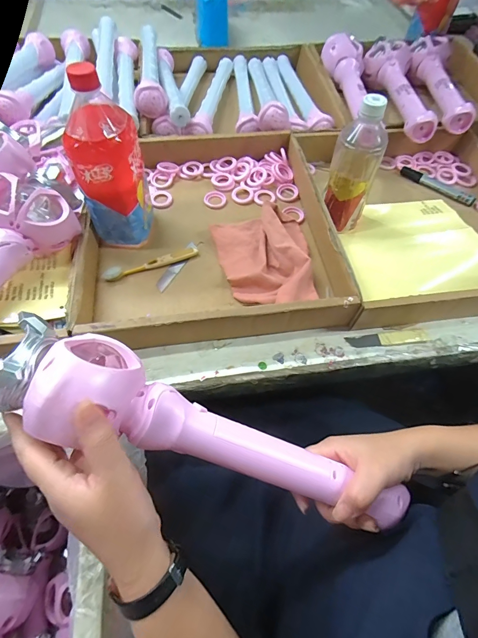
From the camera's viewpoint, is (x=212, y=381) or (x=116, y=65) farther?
(x=116, y=65)

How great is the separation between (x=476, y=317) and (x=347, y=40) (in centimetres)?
61.7

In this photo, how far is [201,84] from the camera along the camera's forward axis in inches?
31.97

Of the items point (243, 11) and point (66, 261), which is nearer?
point (66, 261)

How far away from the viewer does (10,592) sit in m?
0.493

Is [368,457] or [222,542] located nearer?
[368,457]

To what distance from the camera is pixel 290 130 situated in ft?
1.991

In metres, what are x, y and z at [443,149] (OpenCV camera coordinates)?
(0.398, -0.330, 0.667)

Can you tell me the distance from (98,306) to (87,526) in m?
0.305

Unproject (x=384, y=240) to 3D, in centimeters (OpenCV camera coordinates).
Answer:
(22.6, -12.2, 53.3)

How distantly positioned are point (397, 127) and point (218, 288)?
474mm

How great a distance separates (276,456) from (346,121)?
0.605 meters

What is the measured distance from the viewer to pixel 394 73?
0.689m

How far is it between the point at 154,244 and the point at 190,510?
1.224 ft

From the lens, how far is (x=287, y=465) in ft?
0.981

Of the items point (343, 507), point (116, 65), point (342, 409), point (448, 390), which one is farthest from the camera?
point (448, 390)

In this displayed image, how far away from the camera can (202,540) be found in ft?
1.336

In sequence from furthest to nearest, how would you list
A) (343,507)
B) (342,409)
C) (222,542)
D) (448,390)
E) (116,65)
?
(448,390), (116,65), (342,409), (222,542), (343,507)

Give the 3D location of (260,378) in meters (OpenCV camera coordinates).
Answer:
(0.026, 0.075, 0.427)

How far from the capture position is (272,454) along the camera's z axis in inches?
11.72

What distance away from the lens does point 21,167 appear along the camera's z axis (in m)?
0.446

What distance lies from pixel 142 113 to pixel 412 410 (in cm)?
90.5

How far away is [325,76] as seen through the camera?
71.4 cm
